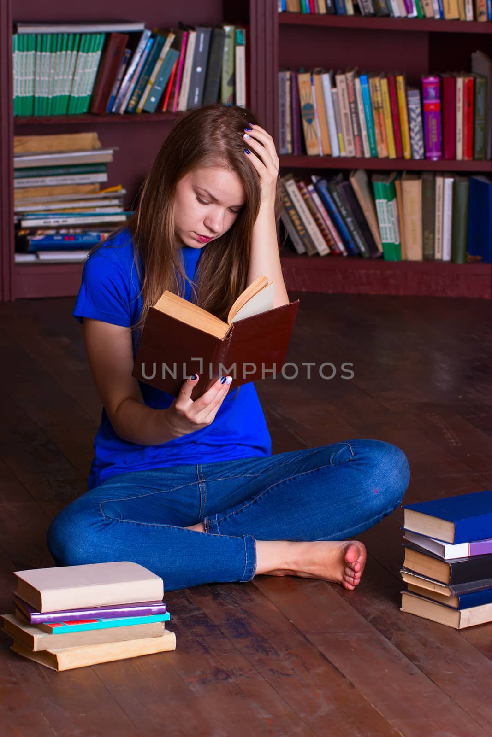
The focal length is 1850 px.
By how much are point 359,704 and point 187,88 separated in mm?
4601

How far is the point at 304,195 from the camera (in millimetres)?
7073

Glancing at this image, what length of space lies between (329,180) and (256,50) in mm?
655

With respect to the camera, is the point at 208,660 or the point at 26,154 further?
the point at 26,154

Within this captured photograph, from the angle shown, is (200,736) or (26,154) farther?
(26,154)

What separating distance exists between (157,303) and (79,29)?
13.3 feet

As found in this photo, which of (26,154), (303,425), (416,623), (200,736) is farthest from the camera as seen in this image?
(26,154)

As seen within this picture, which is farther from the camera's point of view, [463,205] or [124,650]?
[463,205]

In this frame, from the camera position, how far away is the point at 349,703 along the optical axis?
2553 mm

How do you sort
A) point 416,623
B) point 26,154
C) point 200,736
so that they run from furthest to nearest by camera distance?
point 26,154 > point 416,623 > point 200,736

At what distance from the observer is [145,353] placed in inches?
111

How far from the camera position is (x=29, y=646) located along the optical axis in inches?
105

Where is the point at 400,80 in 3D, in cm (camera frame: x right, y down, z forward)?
(57, -106, 681)

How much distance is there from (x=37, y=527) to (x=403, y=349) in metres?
2.51

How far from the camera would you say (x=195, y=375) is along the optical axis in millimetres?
2779

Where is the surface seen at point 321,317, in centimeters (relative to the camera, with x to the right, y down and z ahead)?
(27, -18, 654)

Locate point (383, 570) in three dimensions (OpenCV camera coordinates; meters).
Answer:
(0.25, 0.36, 3.33)

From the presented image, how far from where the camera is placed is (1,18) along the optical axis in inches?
249

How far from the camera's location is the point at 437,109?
6831 mm

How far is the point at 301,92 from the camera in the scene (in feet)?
22.6

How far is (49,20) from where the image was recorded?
6932 mm

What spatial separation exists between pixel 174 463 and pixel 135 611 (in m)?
0.60

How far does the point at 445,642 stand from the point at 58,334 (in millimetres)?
3436
